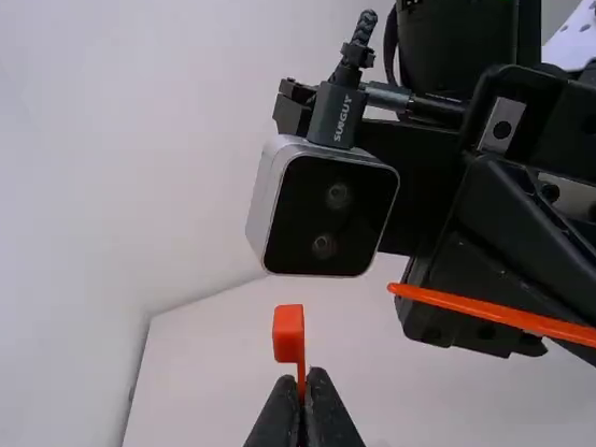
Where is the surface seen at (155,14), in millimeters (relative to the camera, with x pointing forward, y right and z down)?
(738, -247, -362)

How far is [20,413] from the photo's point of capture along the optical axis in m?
0.491

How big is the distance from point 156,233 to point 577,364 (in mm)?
764

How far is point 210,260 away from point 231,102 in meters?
0.343

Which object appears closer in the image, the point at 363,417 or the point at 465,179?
the point at 465,179

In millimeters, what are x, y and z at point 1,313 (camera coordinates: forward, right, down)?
(528, -377, 114)

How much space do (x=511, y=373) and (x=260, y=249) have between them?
1.732ft

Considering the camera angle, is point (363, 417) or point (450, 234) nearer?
point (450, 234)

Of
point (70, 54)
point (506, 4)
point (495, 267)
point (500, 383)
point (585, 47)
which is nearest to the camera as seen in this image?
point (495, 267)

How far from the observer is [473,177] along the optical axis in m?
0.128

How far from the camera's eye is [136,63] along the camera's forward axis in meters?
0.760

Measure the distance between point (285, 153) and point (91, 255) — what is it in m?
0.803

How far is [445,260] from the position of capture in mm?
136

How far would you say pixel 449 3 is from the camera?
0.633 ft

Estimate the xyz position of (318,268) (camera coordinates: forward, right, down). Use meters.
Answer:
(0.143, 0.007, 0.015)

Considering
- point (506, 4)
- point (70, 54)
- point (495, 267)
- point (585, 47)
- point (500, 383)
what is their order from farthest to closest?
1. point (70, 54)
2. point (500, 383)
3. point (585, 47)
4. point (506, 4)
5. point (495, 267)

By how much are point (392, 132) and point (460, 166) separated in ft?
0.087

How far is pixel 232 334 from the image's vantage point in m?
0.804

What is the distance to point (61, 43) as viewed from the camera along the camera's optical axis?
28.54 inches

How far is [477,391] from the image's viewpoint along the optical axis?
0.526 m

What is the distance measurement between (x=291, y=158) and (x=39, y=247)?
67.3cm

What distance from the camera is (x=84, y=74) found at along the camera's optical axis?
749 millimetres

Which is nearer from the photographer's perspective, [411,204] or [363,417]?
[411,204]
